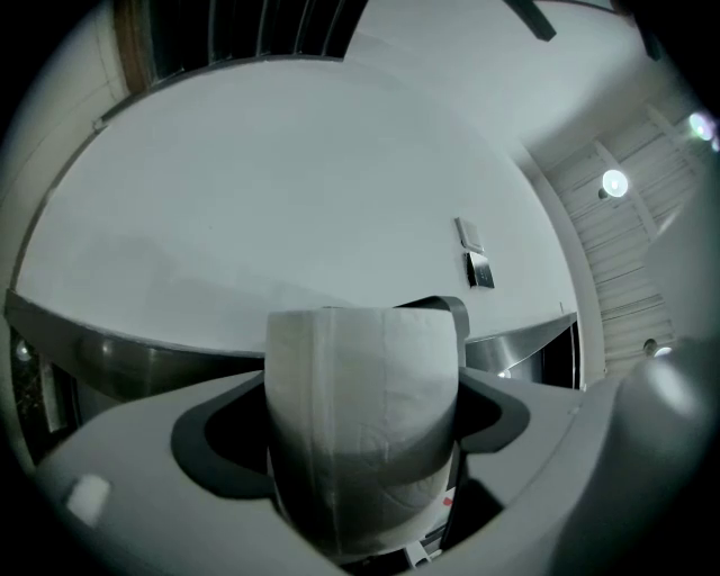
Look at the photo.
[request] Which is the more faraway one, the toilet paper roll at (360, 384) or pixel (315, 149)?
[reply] Pixel (315, 149).
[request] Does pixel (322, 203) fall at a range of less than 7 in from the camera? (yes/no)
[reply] No.
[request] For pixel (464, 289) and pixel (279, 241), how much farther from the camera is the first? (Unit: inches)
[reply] 4.5 in.
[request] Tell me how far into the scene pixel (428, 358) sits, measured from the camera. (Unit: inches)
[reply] 2.4 in.
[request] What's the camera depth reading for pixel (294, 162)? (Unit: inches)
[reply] 10.1 in.
